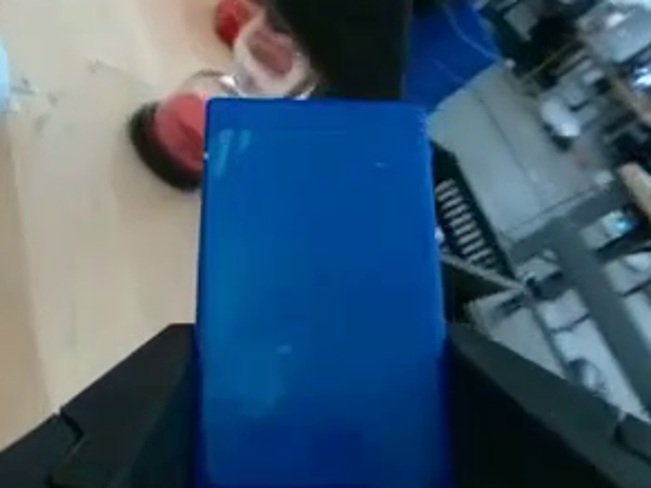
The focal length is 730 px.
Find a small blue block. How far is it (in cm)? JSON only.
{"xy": [319, 440], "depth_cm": 9.3}
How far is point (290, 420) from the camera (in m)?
0.09
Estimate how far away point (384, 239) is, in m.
0.10
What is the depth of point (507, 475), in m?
0.08
